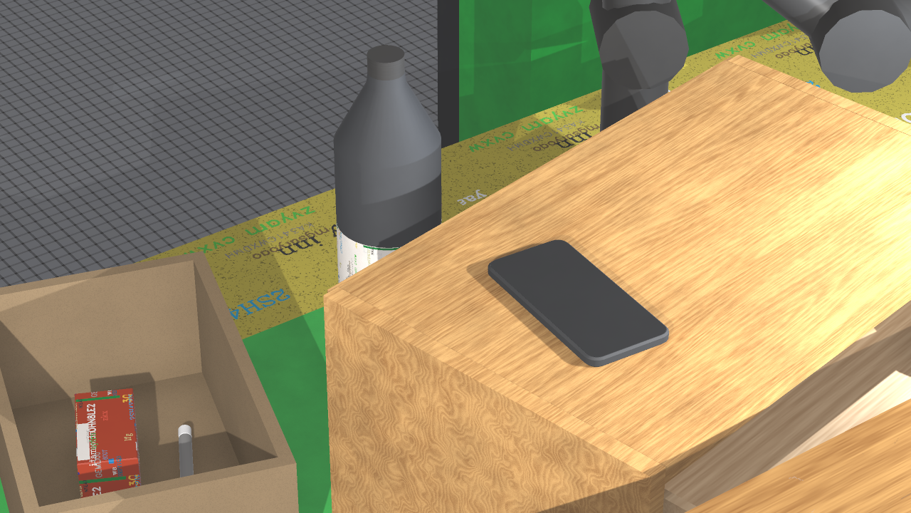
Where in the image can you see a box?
(107, 442)

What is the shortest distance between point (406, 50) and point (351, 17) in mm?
176

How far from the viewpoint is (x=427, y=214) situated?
5.966ft

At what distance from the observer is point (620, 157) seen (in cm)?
175.7

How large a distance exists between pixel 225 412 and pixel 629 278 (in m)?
0.408

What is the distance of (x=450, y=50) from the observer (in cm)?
372.9

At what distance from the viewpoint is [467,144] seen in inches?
89.00

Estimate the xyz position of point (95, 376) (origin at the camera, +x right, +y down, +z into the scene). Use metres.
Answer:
(-0.308, 0.103, 1.898)

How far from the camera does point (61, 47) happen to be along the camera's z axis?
167.87 inches

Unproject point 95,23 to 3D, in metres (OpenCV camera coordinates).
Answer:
(-0.706, -0.457, 4.347)

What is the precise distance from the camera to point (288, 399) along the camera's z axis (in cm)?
190.4

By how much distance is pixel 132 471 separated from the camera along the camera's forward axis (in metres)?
1.752

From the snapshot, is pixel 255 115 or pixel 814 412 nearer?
pixel 814 412

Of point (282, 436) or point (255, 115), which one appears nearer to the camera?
point (282, 436)

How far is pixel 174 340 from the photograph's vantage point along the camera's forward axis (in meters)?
1.905

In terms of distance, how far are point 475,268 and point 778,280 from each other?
22.0 cm

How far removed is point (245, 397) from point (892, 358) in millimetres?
505

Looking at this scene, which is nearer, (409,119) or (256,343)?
(409,119)
